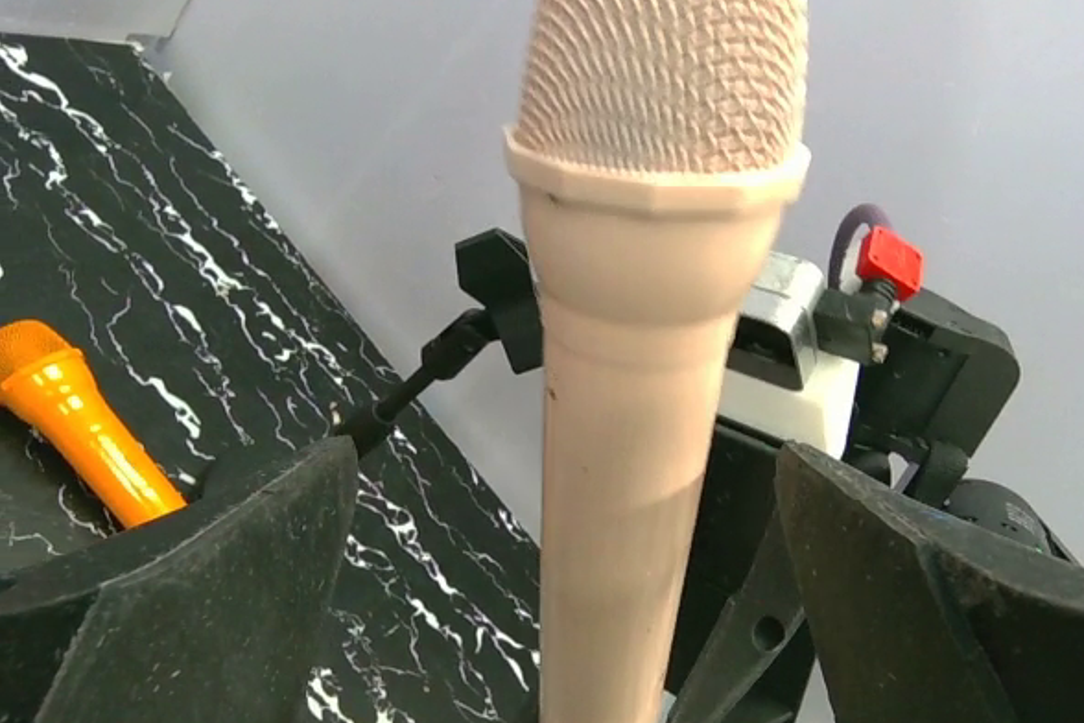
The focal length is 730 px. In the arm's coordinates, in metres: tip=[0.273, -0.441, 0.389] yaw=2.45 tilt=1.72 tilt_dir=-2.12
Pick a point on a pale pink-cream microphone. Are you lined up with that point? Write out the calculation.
Pale pink-cream microphone: pixel (655, 152)
Spot straight below the gripper: (565, 457)
Offset right in the picture ≈ -0.036 m (measured in the arm's xy plane; from this camera angle, the point appears right of the landing spot)
Offset up in the picture ≈ -0.002 m
Picture right, in the arm's axes = (cos(yaw), sin(yaw)) = (cos(2.45), sin(2.45)) = (-0.770, 0.638)
Picture up, in the arm's axes = (-sin(yaw), cos(yaw)) = (-0.638, -0.770)
Move = offset right * picture right + offset up * picture up = -0.036 * (-0.770, 0.638) + (-0.002) * (-0.638, -0.770) = (0.029, -0.021) m
New position = tip + move = (0.273, -0.441) + (0.029, -0.021) = (0.302, -0.462) m
Distance to move = sqrt(0.029^2 + (-0.021)^2) = 0.036 m
Lined up (within 0.02 m)? 0.036 >= 0.02, so no
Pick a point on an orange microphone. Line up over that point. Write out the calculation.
Orange microphone: pixel (48, 390)
Spot straight below the gripper: (565, 457)
Offset right in the picture ≈ -0.109 m
Offset up in the picture ≈ 0.206 m
Picture right, in the arm's axes = (cos(yaw), sin(yaw)) = (cos(2.45), sin(2.45)) = (-0.770, 0.638)
Picture up, in the arm's axes = (-sin(yaw), cos(yaw)) = (-0.638, -0.770)
Move = offset right * picture right + offset up * picture up = -0.109 * (-0.770, 0.638) + 0.206 * (-0.638, -0.770) = (-0.047, -0.228) m
New position = tip + move = (0.273, -0.441) + (-0.047, -0.228) = (0.226, -0.669) m
Distance to move = sqrt((-0.047)^2 + (-0.228)^2) = 0.233 m
Already lined up (within 0.02 m)? 0.233 >= 0.02, so no
